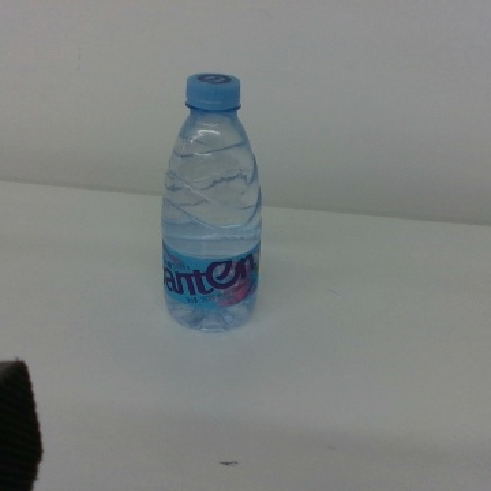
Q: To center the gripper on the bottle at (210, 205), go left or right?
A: I'm going with left.
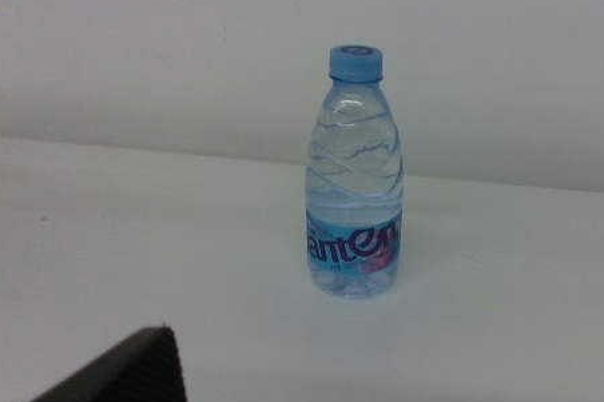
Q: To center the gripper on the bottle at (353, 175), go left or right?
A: I'm going with left.
